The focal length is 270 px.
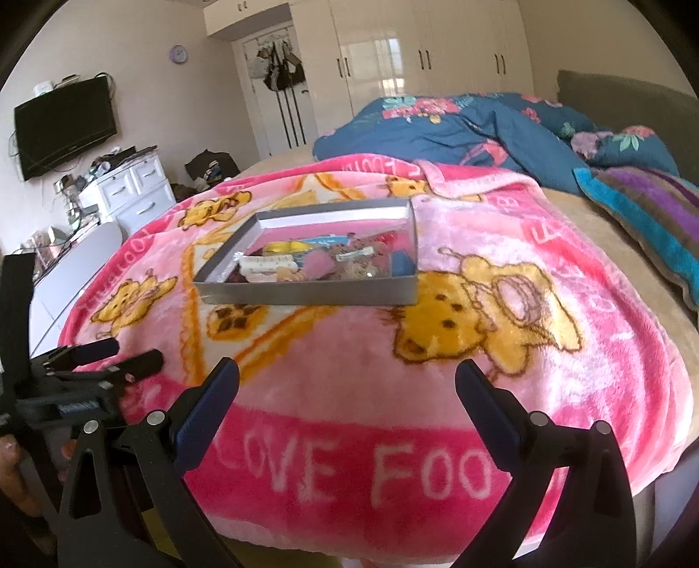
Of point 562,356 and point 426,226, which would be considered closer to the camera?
point 562,356

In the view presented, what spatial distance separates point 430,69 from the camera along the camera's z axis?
1865 mm

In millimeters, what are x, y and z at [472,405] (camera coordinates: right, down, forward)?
(48, 45, 88)

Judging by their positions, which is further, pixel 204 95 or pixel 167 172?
pixel 204 95

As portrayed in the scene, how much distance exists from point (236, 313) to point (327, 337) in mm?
133

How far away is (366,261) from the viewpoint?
0.323 m

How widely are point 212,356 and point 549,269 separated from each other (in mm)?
441

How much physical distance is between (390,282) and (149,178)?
1.737m

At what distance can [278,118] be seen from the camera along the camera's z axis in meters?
2.898

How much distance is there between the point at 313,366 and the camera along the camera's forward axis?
0.241m

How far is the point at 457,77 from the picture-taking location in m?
1.857

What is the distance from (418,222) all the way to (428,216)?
2.2 cm

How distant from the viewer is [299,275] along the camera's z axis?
1.105 ft

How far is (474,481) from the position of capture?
13.8cm

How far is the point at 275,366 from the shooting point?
247 millimetres

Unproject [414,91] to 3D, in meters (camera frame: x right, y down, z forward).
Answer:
(0.659, -1.919, 2.053)

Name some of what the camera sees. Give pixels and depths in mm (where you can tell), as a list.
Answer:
- white dresser [131, 192]: 1113 mm
- striped pillow [647, 219]
- pink fleece blanket [350, 363]: 237 mm
- blue floral duvet [459, 127]: 559 mm
- mounted TV [66, 127]
- bed [568, 206]: 429 mm
